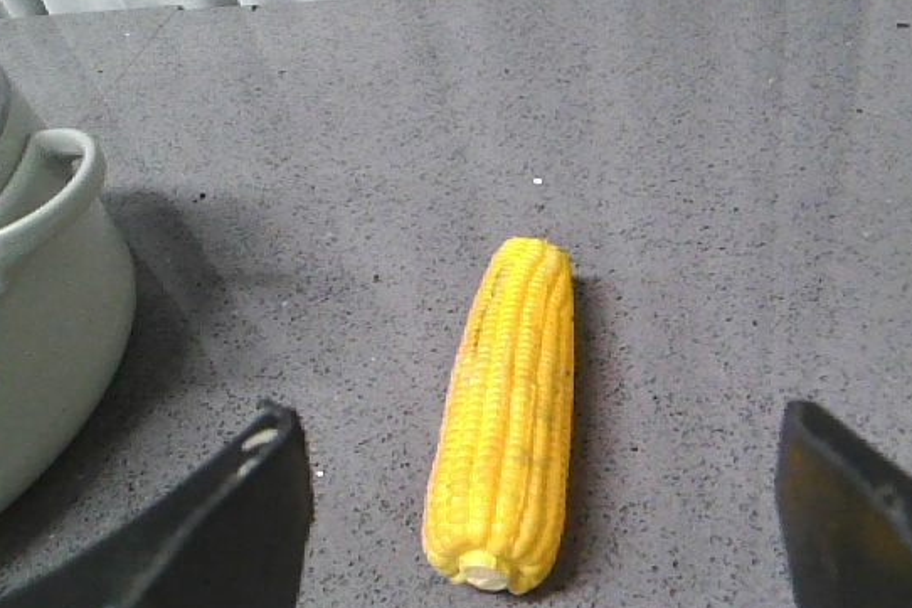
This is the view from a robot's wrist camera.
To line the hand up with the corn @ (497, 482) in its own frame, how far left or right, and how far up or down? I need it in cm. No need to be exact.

1 cm left / 11 cm down

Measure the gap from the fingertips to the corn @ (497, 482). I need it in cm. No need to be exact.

About 17 cm

